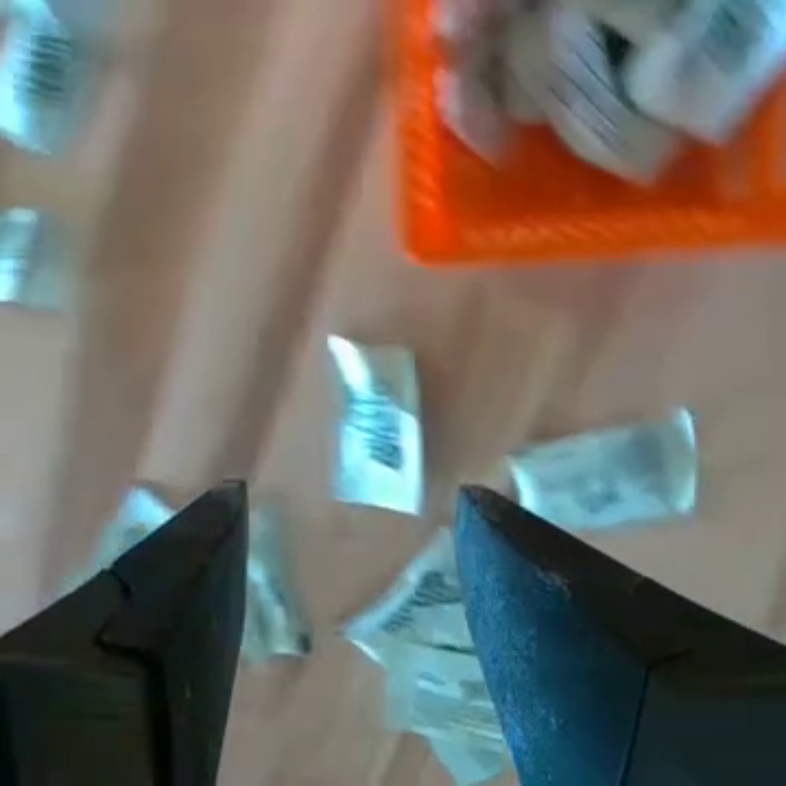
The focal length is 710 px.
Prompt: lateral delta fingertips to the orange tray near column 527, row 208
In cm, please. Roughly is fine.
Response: 7 centimeters to the right

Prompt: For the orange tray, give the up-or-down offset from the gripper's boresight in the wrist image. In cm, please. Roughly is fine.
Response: 3 centimeters up

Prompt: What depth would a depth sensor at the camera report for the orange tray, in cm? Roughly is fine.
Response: 24 centimeters

